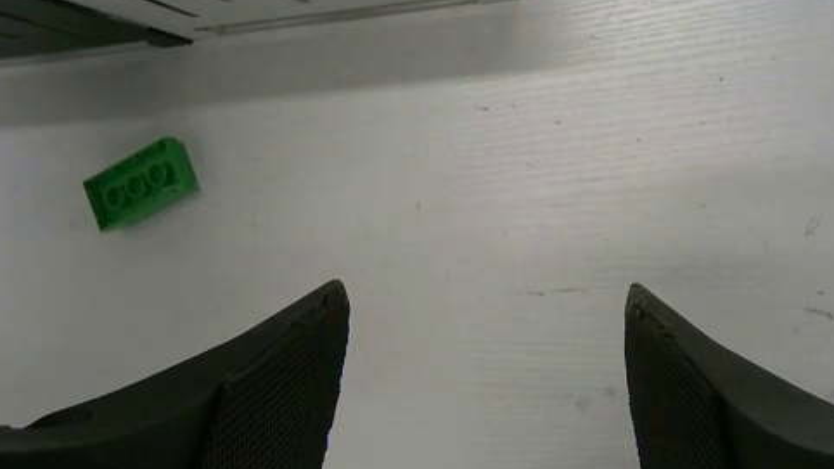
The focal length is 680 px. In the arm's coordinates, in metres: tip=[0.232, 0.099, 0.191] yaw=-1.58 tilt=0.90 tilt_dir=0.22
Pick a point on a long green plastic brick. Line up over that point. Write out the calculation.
Long green plastic brick: at (153, 179)
Spot straight below the gripper: (603, 252)
Offset right in the image ~ -0.252 m
Offset up in the image ~ 0.035 m
Image right, in the arm's axes = (cos(yaw), sin(yaw)) = (cos(-1.58), sin(-1.58)) = (-0.009, -1.000)
Image up, in the arm's axes = (-sin(yaw), cos(yaw)) = (1.000, -0.009)
Move = offset right * image right + offset up * image up = -0.252 * (-0.009, -1.000) + 0.035 * (1.000, -0.009) = (0.037, 0.252) m
New position = tip + move = (0.232, 0.099) + (0.037, 0.252) = (0.269, 0.351) m
Distance to move = sqrt(0.037**2 + 0.252**2) = 0.255 m
Already lined up (within 0.02 m)? 0.255 >= 0.02, so no
